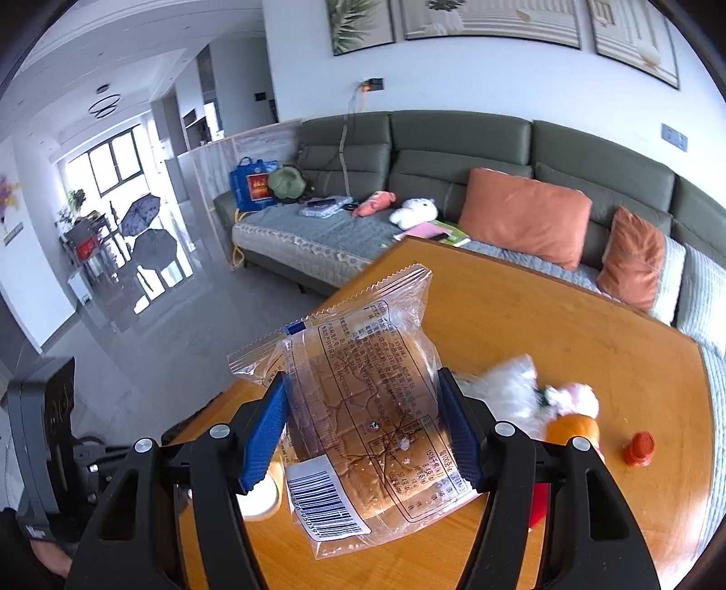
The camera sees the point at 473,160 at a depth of 4 ft.
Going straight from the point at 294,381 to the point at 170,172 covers 19 ft.
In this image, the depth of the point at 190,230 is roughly 10 ft.
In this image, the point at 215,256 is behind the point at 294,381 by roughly 6 ft.
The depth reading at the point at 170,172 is 12 ft.
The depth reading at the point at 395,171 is 5 ft.
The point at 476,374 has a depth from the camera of 1 ft.
